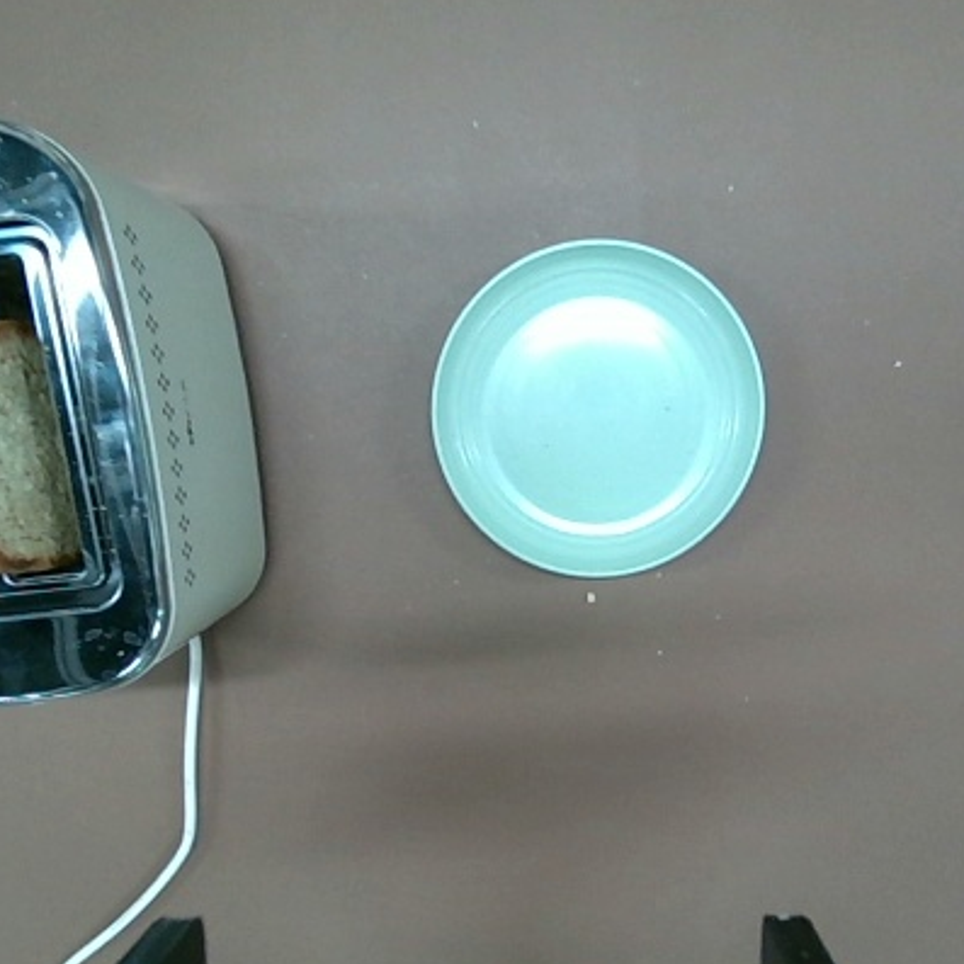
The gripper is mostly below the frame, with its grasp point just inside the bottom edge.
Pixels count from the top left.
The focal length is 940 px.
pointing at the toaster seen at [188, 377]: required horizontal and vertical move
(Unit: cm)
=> Left 17 centimetres, up 14 centimetres
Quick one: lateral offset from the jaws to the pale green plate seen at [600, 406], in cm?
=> Right 4 centimetres
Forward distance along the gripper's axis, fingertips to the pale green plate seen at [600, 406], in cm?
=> 43 centimetres
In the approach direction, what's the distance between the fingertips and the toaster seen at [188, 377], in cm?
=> 32 centimetres
